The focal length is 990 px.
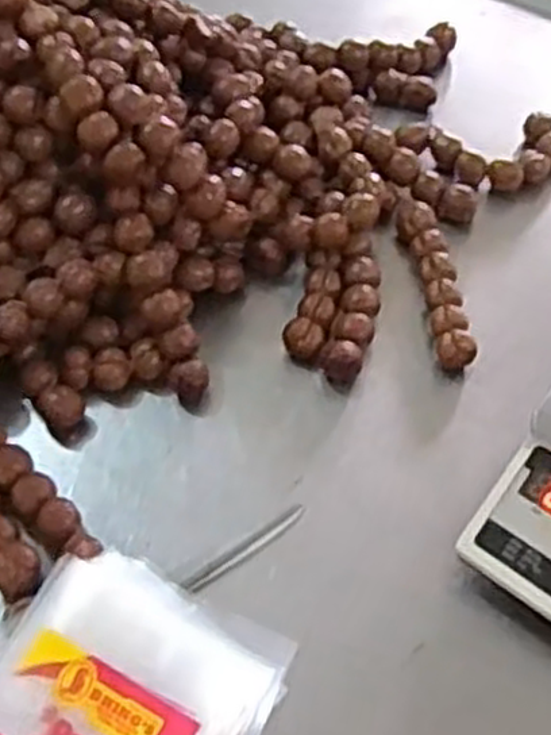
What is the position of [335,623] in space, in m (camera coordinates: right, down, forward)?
(0.043, 0.187, 0.741)

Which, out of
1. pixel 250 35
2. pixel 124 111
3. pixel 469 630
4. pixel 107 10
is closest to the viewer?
pixel 469 630

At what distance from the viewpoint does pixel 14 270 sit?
0.86 meters

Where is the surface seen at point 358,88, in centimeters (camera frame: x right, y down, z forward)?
(9.3, -31.5, 110.2)

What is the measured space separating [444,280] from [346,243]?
0.10m

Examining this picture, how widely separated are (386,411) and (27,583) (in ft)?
1.10

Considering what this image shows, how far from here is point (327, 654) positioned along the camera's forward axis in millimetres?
727

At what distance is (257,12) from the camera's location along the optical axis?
52.75 inches

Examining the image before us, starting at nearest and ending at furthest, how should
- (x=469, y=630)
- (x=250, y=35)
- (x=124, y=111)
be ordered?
(x=469, y=630), (x=124, y=111), (x=250, y=35)

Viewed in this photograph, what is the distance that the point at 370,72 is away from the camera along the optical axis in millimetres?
1098

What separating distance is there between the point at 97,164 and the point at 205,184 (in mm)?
96

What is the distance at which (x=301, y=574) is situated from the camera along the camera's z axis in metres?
0.77

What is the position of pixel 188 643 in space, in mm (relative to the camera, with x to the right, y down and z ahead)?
(-63, 196, 719)

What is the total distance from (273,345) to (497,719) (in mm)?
380

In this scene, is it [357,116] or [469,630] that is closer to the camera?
[469,630]

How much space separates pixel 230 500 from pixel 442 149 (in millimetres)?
449

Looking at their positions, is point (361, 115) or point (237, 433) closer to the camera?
point (237, 433)

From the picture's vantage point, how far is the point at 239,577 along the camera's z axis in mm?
766

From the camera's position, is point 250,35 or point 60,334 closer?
point 60,334

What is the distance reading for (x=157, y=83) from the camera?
0.89m

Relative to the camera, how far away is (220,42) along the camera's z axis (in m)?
1.02

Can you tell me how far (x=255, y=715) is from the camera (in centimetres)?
69.5

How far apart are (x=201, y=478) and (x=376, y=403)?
17.0cm
